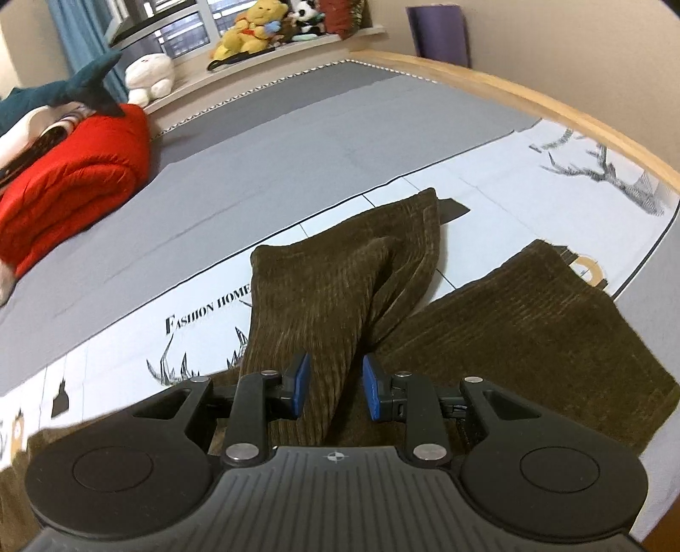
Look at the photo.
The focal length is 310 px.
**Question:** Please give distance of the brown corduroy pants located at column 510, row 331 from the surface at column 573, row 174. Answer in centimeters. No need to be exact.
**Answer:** 32 cm

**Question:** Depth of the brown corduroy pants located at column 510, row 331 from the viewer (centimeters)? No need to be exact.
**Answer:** 25 cm

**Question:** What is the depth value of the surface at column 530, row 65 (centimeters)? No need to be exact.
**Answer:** 72 cm

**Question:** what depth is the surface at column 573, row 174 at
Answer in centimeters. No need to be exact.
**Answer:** 37 cm

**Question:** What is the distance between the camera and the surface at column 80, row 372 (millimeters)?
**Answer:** 356 mm

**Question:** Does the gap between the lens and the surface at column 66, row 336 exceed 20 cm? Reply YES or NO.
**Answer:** YES

